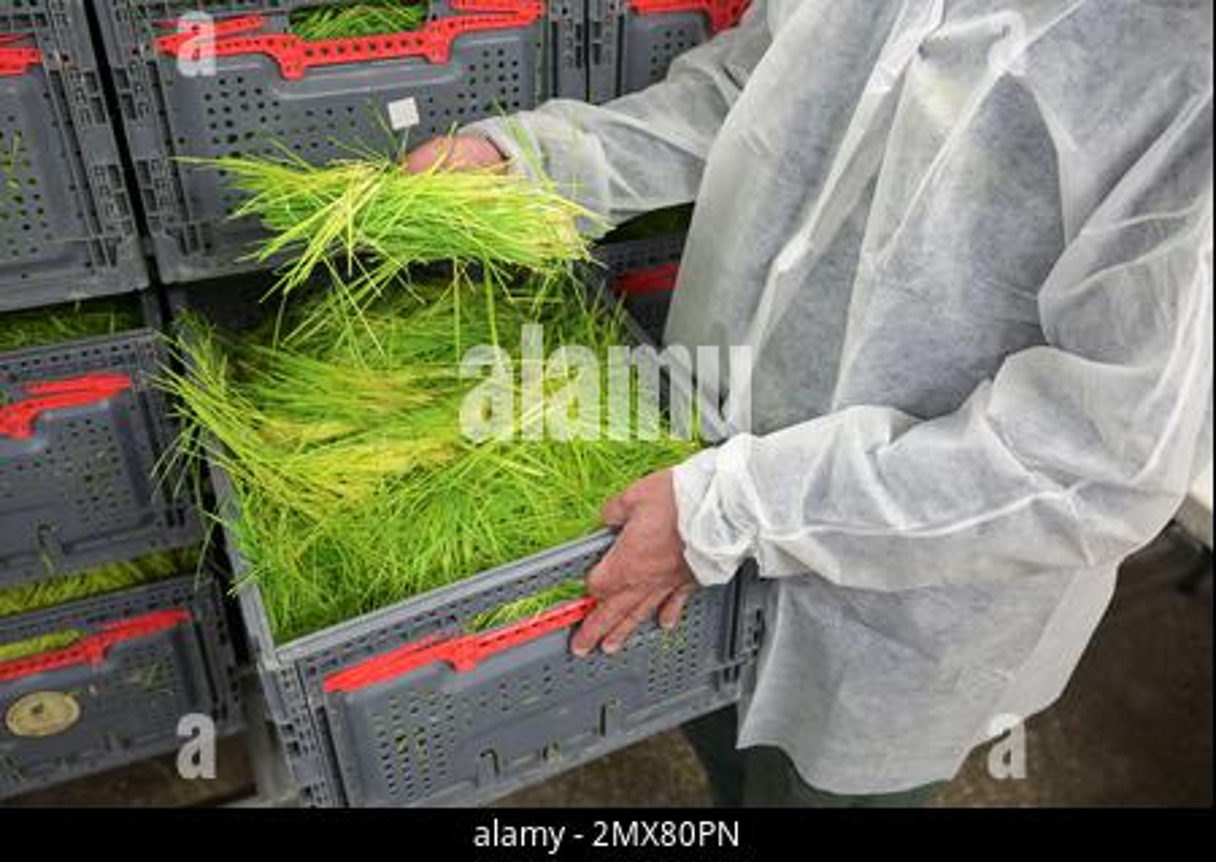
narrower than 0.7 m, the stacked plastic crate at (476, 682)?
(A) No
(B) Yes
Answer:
B
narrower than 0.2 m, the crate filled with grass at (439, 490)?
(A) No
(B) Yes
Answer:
A
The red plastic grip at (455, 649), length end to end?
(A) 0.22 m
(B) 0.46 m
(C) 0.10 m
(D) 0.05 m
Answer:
A
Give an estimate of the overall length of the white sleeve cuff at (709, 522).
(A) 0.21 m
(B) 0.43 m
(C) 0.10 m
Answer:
C
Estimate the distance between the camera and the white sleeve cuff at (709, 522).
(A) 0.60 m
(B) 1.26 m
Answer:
B
